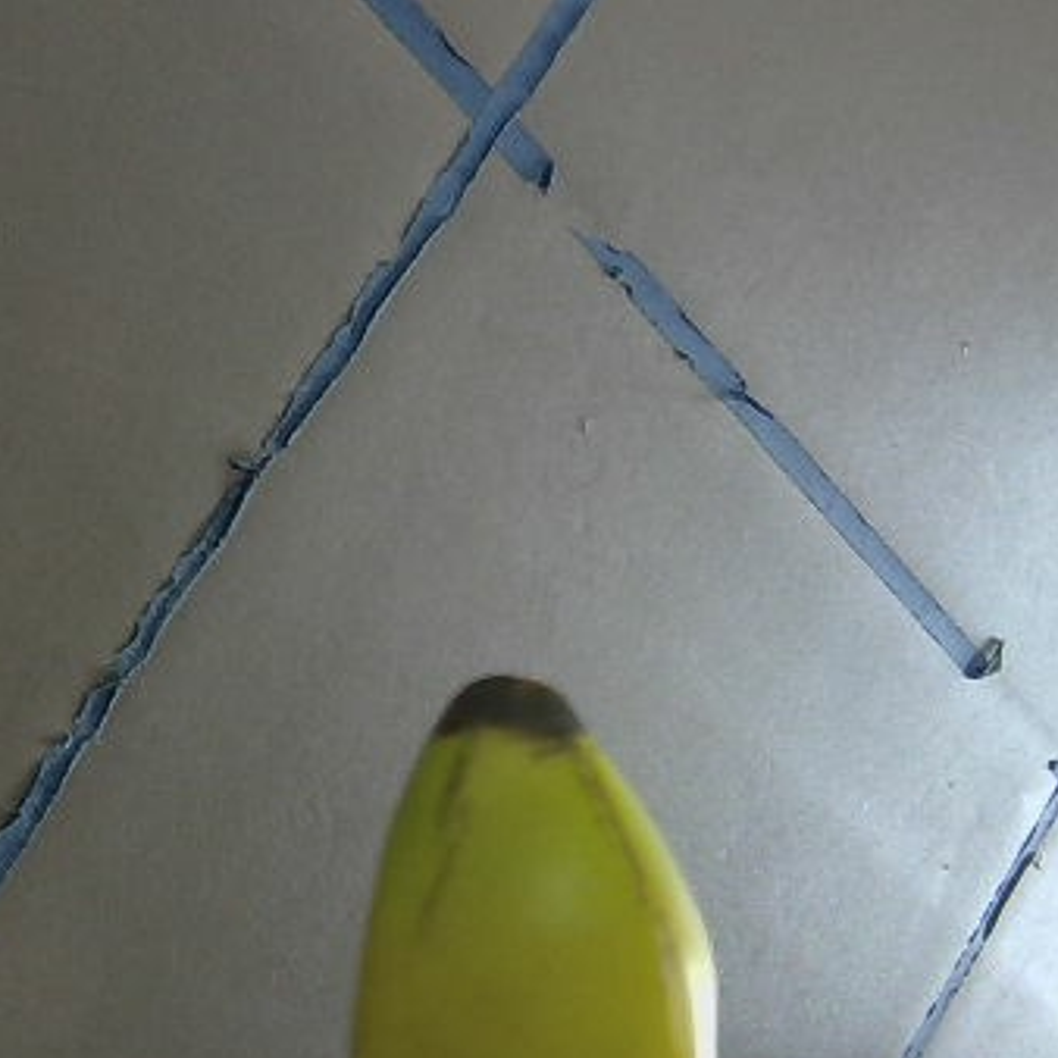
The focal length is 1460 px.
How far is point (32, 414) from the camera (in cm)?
32.5
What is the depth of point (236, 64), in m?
0.332
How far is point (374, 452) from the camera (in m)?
0.376
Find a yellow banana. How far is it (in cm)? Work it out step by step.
Pixel: (533, 1000)
Endpoints: (362, 986), (716, 992)
Span in the image = √((716 − 362)² + (992 − 986)²) = 354 px
Physical span ≈ 3.2 cm
Distance = focal length × physical span / span in the image = 1460 × 3.2 / 354 = 13.2 cm
